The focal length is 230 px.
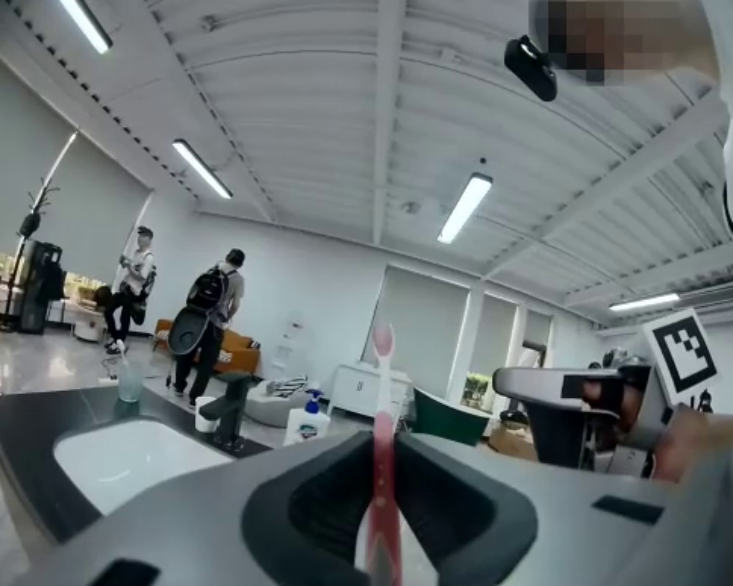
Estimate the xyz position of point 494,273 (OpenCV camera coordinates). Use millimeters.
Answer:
(1982, -348, 3262)

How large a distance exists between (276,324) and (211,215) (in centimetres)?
263.2

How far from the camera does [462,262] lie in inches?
142.02

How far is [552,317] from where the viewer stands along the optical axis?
3551 millimetres

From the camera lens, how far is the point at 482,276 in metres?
3.519

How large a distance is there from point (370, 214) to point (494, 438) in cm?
378.0

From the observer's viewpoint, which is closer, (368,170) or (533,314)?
(368,170)

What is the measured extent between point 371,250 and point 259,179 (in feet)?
6.804

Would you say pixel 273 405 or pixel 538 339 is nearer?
pixel 273 405

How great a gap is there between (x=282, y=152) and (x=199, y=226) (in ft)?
9.109

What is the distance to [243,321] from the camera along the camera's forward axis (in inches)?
141.30

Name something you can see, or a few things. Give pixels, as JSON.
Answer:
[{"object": "toothbrush", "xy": [383, 459]}, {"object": "counter", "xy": [21, 417]}]

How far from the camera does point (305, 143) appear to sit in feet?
7.271

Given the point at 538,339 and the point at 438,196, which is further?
the point at 538,339

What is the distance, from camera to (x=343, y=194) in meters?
2.971

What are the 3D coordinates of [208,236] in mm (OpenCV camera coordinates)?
(-2996, -1126, 3914)

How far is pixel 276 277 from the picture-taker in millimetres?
3778

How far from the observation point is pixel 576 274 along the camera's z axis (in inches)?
104.67
